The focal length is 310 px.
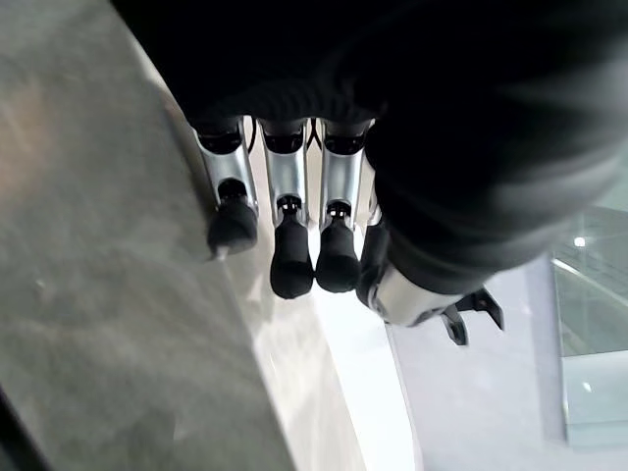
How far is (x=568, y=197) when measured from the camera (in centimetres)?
4.8

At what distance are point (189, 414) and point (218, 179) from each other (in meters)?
0.087

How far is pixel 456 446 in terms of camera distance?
74.9 centimetres

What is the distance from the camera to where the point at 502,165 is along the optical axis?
4.3 cm

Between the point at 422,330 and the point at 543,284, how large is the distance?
0.261 m

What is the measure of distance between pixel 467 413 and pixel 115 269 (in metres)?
0.842

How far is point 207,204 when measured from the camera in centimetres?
10.9

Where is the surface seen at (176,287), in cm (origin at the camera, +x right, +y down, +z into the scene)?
(-4.7, 1.1, 10.2)

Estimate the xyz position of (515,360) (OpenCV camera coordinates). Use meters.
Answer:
(0.440, 0.233, 0.671)

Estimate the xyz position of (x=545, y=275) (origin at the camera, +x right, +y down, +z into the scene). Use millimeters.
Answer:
(464, 40, 614)

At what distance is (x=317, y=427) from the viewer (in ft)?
0.567

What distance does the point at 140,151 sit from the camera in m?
0.094

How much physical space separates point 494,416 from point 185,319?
33.25 inches

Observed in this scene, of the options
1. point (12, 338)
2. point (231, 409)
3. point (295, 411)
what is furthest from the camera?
point (295, 411)

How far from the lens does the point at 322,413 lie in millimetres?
182

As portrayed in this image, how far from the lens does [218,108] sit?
0.205 ft

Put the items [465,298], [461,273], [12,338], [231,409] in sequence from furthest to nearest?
[465,298], [231,409], [12,338], [461,273]

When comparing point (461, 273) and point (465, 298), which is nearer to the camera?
point (461, 273)

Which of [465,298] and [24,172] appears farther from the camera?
[465,298]

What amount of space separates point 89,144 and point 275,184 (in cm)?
6.3

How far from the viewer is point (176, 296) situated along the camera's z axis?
10.2 centimetres

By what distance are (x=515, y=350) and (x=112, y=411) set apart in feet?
2.551

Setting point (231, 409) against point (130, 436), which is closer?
point (130, 436)
